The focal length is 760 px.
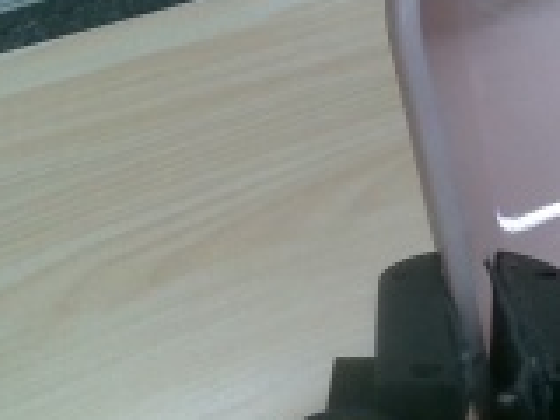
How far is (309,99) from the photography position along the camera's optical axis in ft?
1.04

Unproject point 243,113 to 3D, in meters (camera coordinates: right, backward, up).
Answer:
(-0.014, -0.317, 0.038)

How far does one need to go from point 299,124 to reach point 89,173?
0.275ft

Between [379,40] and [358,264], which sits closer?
[358,264]

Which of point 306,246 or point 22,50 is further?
point 22,50

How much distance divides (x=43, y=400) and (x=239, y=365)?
0.226 ft

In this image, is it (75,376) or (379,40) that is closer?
(75,376)

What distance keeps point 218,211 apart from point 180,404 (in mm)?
75

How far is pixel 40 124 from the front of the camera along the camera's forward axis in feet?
1.05

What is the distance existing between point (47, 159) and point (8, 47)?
0.86m

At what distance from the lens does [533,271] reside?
0.10 metres

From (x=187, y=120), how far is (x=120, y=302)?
0.256 feet

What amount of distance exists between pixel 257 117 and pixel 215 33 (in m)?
0.04

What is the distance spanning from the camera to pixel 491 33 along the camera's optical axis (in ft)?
0.53

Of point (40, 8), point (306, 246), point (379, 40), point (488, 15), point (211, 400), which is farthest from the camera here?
point (40, 8)

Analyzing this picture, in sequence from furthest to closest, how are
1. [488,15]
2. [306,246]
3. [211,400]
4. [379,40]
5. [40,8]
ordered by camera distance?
[40,8] → [379,40] → [306,246] → [211,400] → [488,15]

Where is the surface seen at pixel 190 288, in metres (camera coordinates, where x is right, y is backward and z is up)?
(-0.032, -0.291, -0.030)

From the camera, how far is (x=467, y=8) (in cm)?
16.2

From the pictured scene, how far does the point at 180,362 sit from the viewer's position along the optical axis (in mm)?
280

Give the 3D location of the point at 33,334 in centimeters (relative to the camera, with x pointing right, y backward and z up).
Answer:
(-8.7, -28.7, -4.5)

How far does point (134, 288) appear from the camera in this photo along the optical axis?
0.29 metres

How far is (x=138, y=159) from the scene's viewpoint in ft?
1.02

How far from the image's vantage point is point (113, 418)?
0.899 feet
